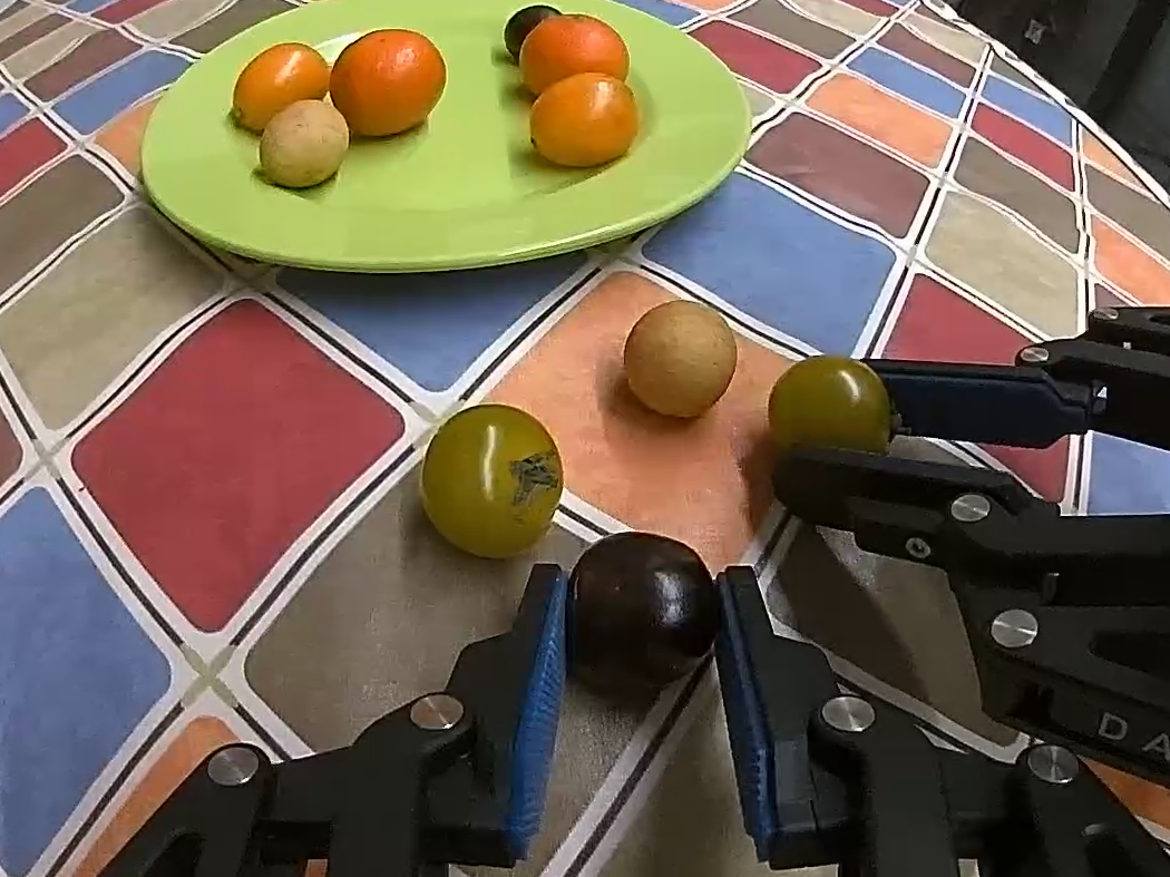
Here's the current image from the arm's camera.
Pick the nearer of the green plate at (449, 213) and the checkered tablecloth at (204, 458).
The checkered tablecloth.
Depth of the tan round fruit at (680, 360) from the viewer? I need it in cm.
14.8 cm.
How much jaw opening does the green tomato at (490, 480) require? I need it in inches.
1.0 in.
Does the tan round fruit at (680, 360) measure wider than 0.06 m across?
No.
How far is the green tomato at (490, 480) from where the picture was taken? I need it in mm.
118 mm.
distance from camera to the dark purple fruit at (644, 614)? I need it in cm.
10.9 cm.
